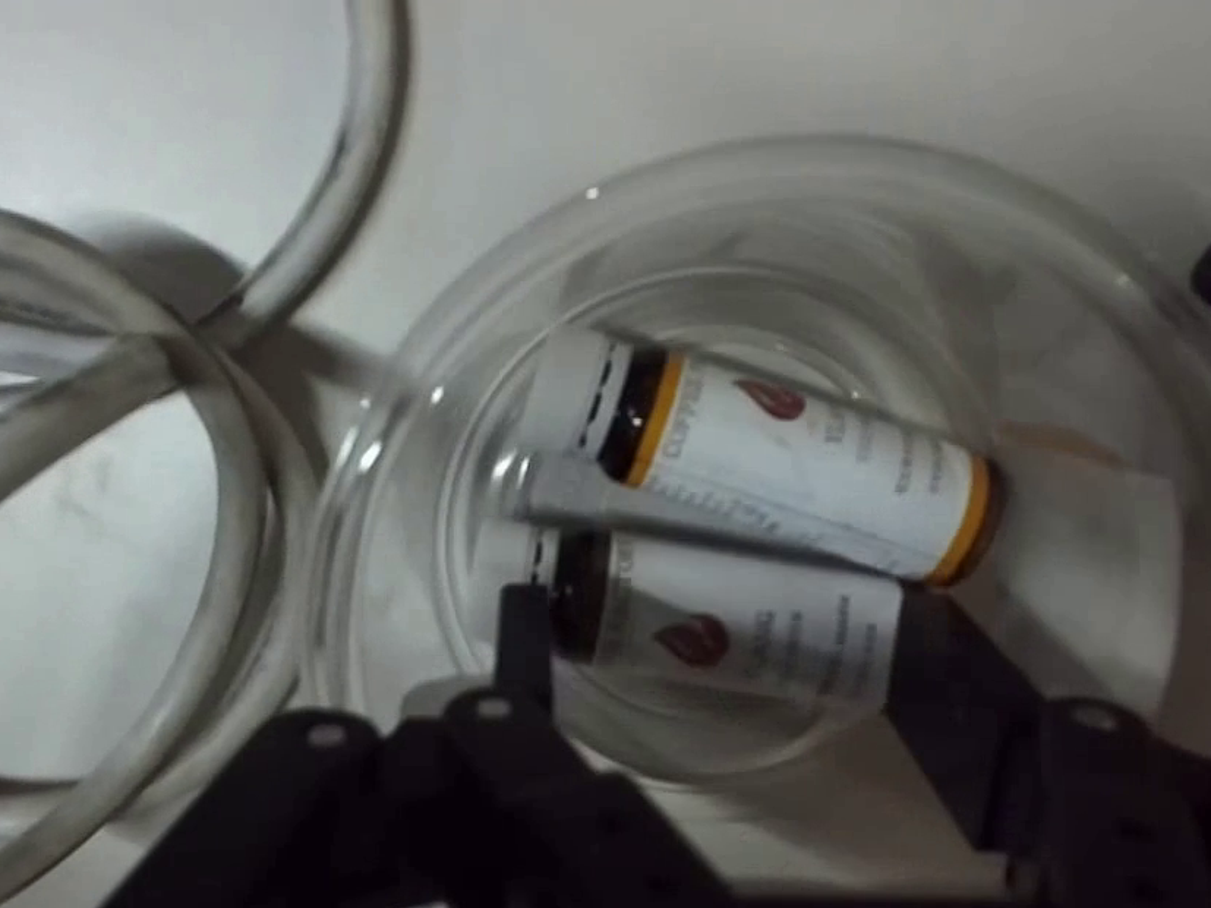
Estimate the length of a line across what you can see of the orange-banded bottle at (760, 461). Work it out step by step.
True size ≈ 2.6 cm
Edges: (736, 536), (786, 384)
Size in the image = √((786 - 736)² + (536 - 384)²) = 160 px
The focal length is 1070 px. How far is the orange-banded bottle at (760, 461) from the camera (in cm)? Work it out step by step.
Depth = focal length · true size / size in the image = 1070 · 2.6 / 160 = 17.4 cm
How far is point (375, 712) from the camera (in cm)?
20.6
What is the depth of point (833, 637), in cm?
17.1
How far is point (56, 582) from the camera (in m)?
0.206
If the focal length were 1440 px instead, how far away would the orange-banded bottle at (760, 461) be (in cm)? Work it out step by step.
Depth = focal length · true size / size in the image = 1440 · 2.6 / 160 = 23.4 cm
